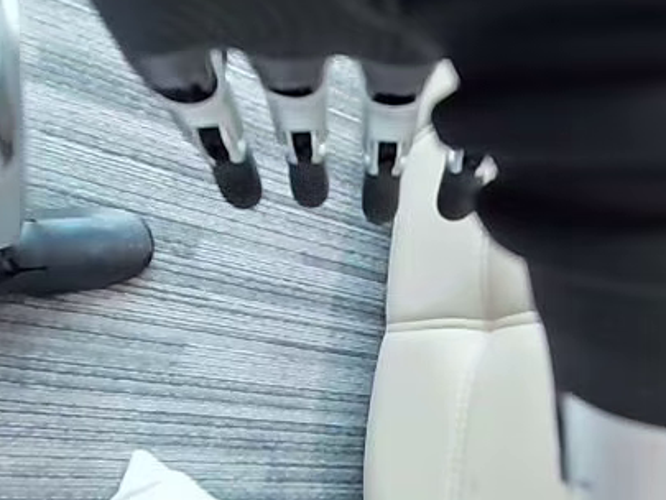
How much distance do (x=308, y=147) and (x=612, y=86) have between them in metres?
0.120

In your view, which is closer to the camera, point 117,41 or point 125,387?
point 117,41

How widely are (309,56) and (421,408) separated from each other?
34.4cm

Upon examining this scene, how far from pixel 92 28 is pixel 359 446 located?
47.1 cm

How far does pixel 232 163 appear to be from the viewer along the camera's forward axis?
0.163m

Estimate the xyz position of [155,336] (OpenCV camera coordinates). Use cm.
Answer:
(-16.0, 7.9, 45.9)

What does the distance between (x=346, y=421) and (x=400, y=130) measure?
429mm

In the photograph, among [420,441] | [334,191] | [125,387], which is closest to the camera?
[420,441]

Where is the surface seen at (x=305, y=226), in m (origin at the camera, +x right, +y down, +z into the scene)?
(-0.029, -0.024, 0.533)

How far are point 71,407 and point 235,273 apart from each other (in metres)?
0.179

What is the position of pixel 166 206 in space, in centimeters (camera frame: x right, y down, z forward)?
(-15.3, -3.9, 48.3)

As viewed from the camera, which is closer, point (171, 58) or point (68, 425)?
point (171, 58)

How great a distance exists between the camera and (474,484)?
0.299 meters

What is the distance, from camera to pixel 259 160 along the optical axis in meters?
0.524

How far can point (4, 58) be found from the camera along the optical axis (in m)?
0.233

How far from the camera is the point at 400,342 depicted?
1.438 ft

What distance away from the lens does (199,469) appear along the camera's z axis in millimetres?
451

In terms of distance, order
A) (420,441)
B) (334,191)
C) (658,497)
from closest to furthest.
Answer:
(658,497) < (420,441) < (334,191)

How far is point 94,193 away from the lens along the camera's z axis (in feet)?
1.517

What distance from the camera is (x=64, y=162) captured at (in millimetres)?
458

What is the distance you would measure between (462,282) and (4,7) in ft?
0.988

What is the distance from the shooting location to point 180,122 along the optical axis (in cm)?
13.9

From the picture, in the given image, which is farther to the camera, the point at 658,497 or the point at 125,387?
the point at 125,387
